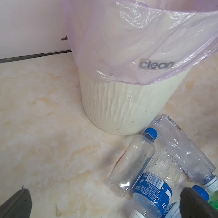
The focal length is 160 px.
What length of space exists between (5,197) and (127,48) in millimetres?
344

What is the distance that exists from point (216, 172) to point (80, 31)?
420 mm

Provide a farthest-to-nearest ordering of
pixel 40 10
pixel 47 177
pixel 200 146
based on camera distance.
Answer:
1. pixel 40 10
2. pixel 200 146
3. pixel 47 177

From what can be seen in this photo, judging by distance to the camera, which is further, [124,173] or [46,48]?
[46,48]

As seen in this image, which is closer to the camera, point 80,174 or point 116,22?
point 116,22

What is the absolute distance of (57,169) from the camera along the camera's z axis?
0.349 meters

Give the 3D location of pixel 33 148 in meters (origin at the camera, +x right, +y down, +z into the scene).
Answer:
(-0.178, 0.085, 0.368)

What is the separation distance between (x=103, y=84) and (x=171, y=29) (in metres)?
0.135

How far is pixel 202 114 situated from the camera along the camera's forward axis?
488mm

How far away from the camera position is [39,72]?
504mm

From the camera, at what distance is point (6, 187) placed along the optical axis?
1.042ft

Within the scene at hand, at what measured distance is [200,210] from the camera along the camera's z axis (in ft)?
0.265

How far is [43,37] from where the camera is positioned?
0.547 metres

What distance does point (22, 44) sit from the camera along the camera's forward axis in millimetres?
535

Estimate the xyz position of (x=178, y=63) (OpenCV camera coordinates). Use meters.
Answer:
(0.096, -0.059, 0.222)

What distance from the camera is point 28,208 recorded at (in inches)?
3.75

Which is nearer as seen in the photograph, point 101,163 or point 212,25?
point 212,25

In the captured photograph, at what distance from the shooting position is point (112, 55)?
0.206m

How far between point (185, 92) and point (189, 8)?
26.8 centimetres

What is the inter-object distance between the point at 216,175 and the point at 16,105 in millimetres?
532

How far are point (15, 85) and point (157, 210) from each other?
0.466m

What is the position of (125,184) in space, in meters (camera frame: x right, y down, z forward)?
(0.030, 0.131, 0.300)

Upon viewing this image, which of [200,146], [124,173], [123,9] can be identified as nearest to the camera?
[123,9]
